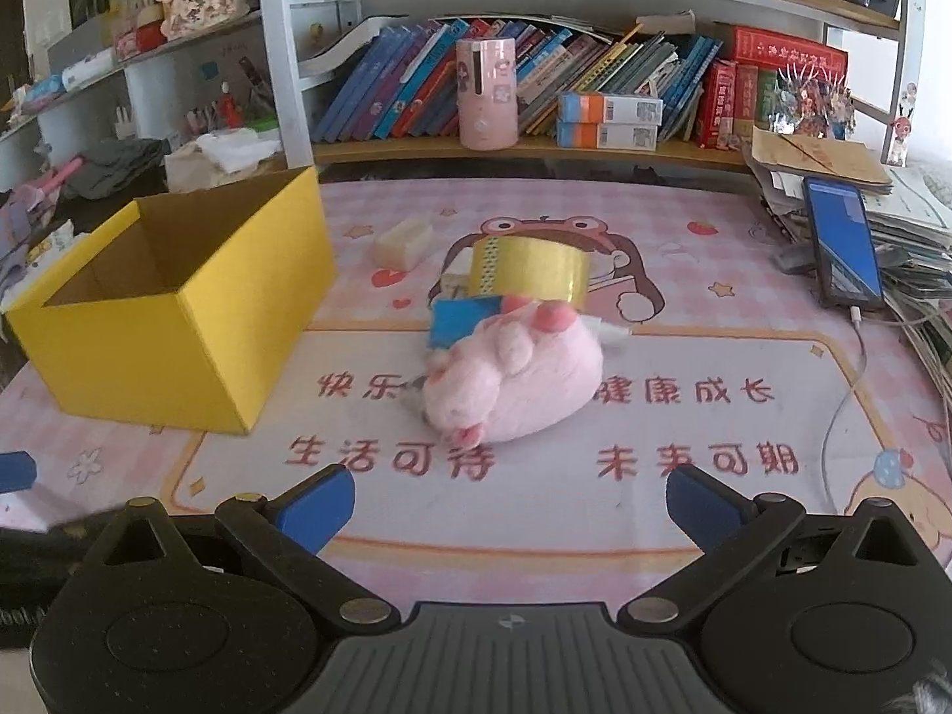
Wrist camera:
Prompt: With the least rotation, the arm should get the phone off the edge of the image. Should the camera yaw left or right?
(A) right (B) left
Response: B

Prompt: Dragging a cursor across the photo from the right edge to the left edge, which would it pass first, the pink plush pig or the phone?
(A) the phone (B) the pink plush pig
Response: A

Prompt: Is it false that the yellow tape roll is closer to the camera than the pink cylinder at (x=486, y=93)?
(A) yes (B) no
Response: B

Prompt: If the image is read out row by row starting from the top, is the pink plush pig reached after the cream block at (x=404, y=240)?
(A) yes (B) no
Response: A

